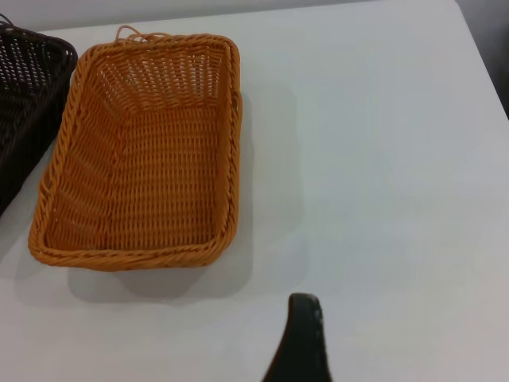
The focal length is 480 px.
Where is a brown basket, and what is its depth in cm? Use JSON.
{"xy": [144, 152], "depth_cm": 60.8}
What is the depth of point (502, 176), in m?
0.549
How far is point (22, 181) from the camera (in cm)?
59.4
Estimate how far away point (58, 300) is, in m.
0.514
